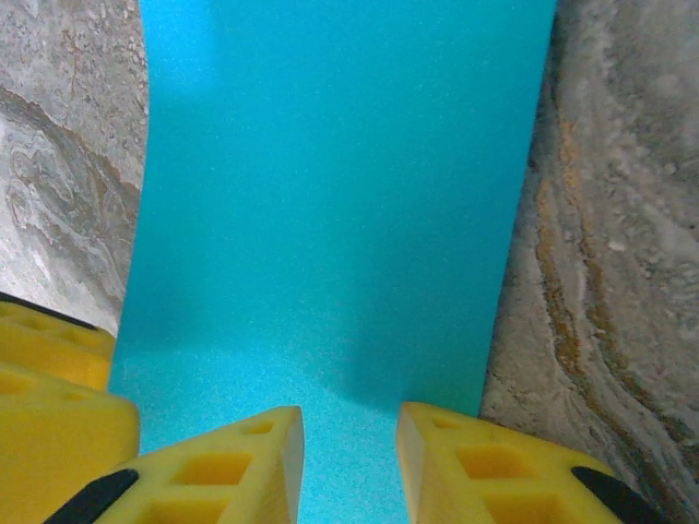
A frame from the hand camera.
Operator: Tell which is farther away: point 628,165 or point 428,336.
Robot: point 428,336
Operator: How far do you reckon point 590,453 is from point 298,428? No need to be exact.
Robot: approximately 0.05 metres
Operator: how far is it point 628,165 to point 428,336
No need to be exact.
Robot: approximately 0.04 metres
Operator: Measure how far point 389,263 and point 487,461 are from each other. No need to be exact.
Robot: approximately 0.04 metres
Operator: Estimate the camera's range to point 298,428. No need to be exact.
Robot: approximately 0.09 metres
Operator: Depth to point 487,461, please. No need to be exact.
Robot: approximately 0.07 metres
